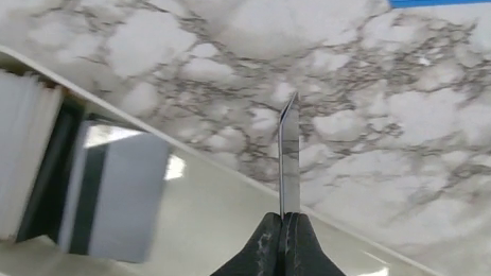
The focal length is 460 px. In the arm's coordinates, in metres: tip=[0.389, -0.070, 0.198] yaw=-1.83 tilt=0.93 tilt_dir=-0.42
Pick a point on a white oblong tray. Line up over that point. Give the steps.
White oblong tray: pixel (216, 203)
Where the gripper would land: (242, 202)
Gap right in the picture ≈ -0.018 m
Gap up in the picture ≈ -0.001 m
Picture right, in the arm's axes = (cos(yaw), sin(yaw)) = (cos(-1.83), sin(-1.83)) = (-0.256, -0.967)
Picture up, in the arm's axes = (-sin(yaw), cos(yaw)) = (0.967, -0.256)
Move = gap right · picture right + gap up · picture up = -0.018 · (-0.256, -0.967) + (-0.001) · (0.967, -0.256) = (0.004, 0.018) m
Target = tip + move = (0.389, -0.070) + (0.004, 0.018) = (0.393, -0.052) m
Length of the move = √(0.004² + 0.018²) = 0.018 m
Lined up before the move (within 0.02 m)? 0.018 < 0.02, so yes
